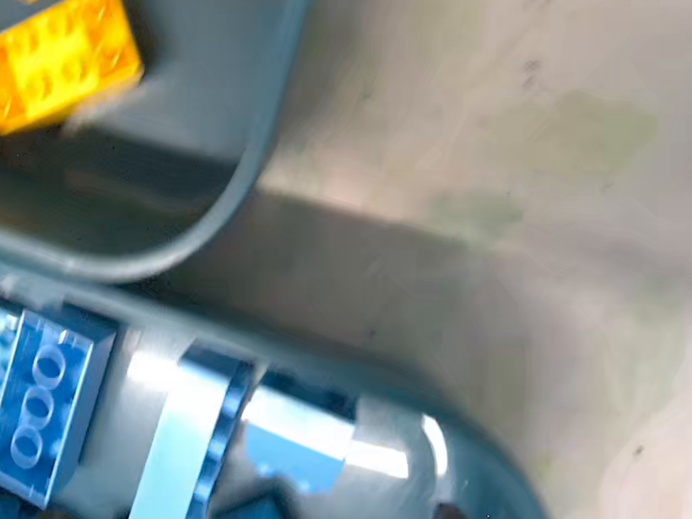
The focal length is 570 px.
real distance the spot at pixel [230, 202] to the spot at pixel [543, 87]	118 millimeters
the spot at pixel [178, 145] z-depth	211 millimeters
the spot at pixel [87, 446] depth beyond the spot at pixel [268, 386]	53 millimeters
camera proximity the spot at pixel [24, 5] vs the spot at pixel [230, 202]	The spot at pixel [230, 202]
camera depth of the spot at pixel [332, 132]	210 millimeters
